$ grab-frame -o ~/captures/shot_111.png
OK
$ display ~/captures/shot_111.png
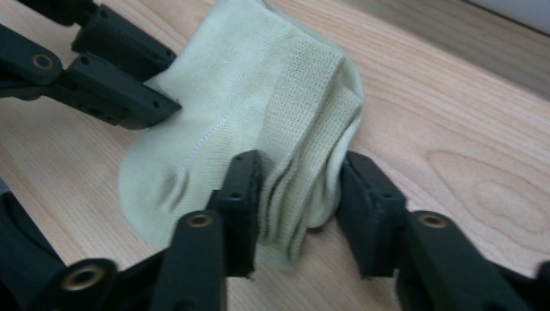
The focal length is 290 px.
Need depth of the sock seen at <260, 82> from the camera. The camera is 105 millimeters from the sock seen at <260, 82>.
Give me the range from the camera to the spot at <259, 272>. The depth is 110 millimeters.
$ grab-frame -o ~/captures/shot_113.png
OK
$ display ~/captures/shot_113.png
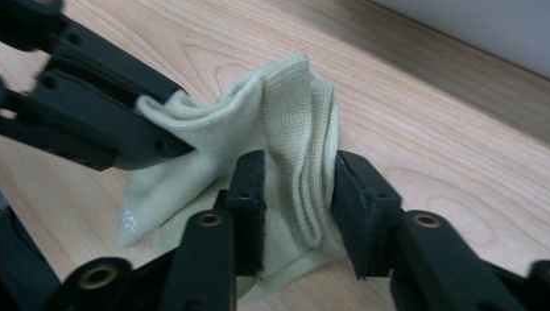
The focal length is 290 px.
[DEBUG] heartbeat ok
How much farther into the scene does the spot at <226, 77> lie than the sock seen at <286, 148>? 62 millimeters more distance.
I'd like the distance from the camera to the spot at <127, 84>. 76 millimeters or so.
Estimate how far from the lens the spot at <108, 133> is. About 67 millimeters.
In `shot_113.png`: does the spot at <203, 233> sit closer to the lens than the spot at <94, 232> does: Yes.
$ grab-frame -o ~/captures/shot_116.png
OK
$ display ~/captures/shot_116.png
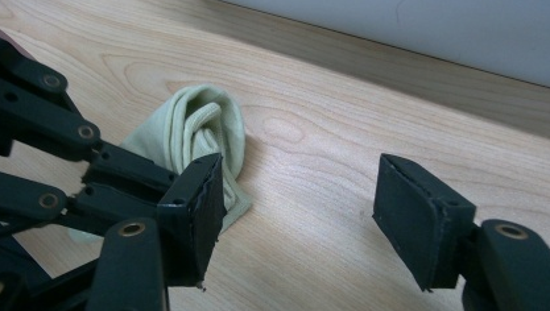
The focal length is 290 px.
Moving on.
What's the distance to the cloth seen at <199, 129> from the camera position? I'd estimate 119 millimeters.
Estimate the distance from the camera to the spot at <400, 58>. About 153 millimeters from the camera.
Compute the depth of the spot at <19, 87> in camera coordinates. The depth is 97 millimeters.
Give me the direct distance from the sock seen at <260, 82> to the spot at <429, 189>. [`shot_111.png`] Around 75 millimeters, point to point.
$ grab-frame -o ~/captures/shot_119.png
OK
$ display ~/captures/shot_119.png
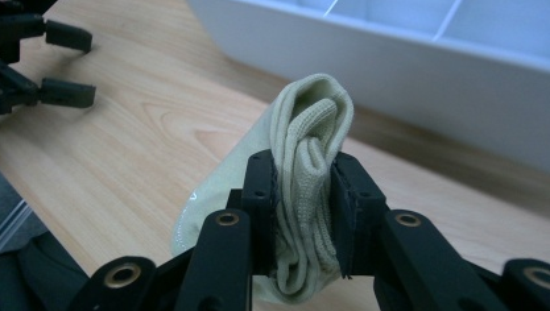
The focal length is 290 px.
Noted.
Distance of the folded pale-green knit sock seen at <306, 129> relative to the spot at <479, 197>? Looks like 121 millimeters.
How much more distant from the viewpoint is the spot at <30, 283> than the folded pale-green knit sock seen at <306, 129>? Close to 191 millimeters.
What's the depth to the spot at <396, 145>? It's 179 millimeters away.
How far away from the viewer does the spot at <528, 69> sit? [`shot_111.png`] That's 114 millimeters.
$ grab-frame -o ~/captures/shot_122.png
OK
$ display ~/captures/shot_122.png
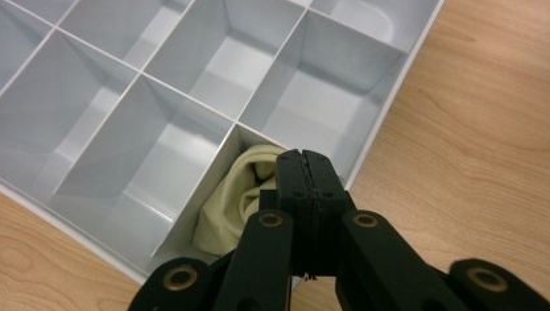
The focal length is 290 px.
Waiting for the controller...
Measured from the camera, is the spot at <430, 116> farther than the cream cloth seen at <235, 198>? Yes.
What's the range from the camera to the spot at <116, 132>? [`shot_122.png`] Roughly 158 millimeters from the viewpoint.
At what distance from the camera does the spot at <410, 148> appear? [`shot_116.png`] About 134 millimeters.
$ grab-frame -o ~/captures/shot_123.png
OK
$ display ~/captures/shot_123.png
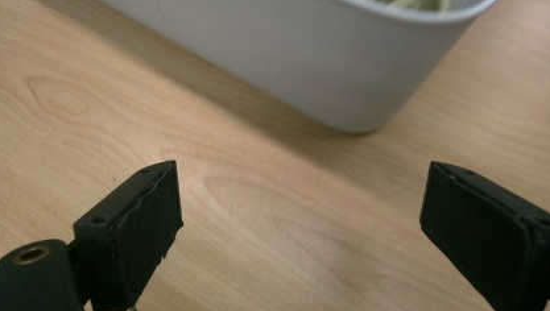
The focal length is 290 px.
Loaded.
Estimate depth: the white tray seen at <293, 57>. 131 millimeters.
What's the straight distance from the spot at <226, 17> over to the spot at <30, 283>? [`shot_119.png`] I'd say 319 millimeters.
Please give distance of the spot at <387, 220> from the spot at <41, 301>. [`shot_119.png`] Approximately 351 millimeters.
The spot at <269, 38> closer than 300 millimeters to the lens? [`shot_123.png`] Yes.
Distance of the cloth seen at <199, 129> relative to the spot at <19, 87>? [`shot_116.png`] Around 62 millimeters.
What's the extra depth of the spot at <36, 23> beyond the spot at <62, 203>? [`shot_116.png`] Approximately 160 millimeters.
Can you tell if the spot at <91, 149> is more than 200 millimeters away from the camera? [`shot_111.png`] No.
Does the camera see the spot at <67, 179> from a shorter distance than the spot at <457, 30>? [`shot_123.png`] No.
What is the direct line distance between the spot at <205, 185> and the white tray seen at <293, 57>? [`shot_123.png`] They're about 74 millimeters apart.
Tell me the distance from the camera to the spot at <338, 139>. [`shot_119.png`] Close to 100 millimeters.
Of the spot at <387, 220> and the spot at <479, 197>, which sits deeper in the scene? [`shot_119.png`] The spot at <479, 197> is deeper.
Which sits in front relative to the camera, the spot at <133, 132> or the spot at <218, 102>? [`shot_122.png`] Closer: the spot at <133, 132>
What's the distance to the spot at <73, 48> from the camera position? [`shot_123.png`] Looks like 180 millimeters.
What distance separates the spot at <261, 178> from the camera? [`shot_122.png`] It's roughly 155 millimeters from the lens.
